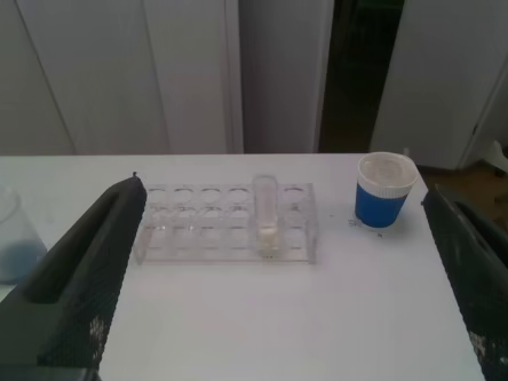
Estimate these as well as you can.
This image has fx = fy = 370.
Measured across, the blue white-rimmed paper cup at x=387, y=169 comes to 6.3 cm.
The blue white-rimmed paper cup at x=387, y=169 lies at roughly 47.5 cm from the camera.
